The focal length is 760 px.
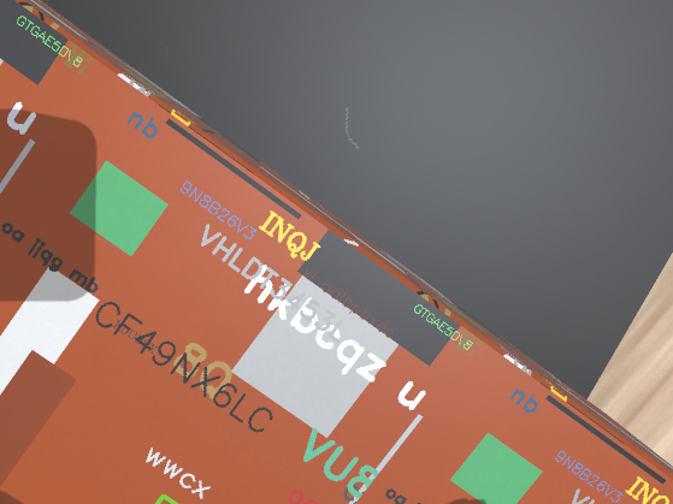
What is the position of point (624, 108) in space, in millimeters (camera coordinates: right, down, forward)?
(74, -37, 203)

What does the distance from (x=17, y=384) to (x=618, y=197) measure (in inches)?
6.15

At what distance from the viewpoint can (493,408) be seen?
12.9 cm

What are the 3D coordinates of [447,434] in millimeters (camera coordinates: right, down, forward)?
(19, 31, 129)

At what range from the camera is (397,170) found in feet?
0.654

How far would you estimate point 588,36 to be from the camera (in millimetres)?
199

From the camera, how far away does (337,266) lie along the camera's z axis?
0.123 m

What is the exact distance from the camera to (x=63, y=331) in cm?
12.1

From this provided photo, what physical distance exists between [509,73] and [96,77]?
11.8 cm

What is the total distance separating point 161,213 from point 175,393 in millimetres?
30

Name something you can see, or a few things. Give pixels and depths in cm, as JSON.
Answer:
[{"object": "box", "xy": [119, 315], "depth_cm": 12.1}]

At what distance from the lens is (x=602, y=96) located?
0.661ft

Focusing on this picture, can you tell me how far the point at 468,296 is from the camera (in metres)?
0.206

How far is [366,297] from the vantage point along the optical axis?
12.5cm
